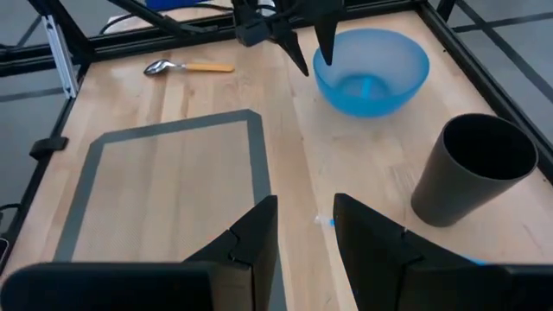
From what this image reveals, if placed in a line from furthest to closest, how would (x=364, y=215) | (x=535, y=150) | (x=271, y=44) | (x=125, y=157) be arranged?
1. (x=271, y=44)
2. (x=125, y=157)
3. (x=535, y=150)
4. (x=364, y=215)

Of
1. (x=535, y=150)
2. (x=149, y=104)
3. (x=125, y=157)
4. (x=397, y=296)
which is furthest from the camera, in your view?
(x=149, y=104)

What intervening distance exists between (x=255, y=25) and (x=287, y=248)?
0.28 meters

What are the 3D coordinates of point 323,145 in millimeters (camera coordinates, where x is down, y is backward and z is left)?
(-18, -424, -69)

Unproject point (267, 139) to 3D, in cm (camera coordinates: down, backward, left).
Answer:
(-2.8, -44.2, 1.6)

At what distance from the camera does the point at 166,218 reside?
1.250 feet

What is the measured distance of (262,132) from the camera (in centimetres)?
45.1

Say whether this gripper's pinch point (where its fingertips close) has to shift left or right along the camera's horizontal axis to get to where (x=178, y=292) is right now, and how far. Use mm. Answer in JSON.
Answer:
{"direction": "left", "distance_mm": 23}

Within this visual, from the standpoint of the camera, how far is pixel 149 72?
22.26 inches

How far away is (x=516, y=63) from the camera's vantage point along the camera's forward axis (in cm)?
167.4

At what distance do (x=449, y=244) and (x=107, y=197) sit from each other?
0.46 metres

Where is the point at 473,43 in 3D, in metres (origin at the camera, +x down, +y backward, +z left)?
(-0.744, -1.812, -1.284)

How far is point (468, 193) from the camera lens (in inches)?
10.14

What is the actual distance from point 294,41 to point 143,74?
362 millimetres

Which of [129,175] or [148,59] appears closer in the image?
[129,175]

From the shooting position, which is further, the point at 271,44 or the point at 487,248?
the point at 271,44

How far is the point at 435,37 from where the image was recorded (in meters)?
0.54

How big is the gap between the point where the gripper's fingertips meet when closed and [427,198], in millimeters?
256

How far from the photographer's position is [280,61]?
0.55m

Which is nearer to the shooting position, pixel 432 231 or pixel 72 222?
pixel 432 231

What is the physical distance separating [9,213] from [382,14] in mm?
758

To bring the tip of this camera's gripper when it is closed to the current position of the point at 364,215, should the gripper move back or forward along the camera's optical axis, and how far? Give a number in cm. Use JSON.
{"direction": "back", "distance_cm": 2.6}

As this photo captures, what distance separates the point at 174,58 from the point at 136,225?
1.214 feet

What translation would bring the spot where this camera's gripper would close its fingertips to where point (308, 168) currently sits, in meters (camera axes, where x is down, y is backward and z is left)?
(-0.002, -0.295, -0.033)

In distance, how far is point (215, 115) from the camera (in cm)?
48.4

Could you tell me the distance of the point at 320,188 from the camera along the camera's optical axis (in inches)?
15.12

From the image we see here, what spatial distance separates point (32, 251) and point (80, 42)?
16.96 inches
